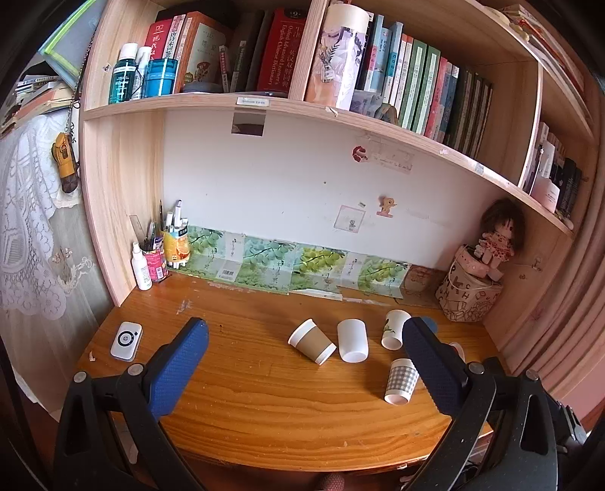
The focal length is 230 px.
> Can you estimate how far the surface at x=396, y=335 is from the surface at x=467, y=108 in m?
0.531 metres
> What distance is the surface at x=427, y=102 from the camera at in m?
0.325 metres
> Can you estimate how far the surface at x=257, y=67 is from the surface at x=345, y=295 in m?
0.613 metres
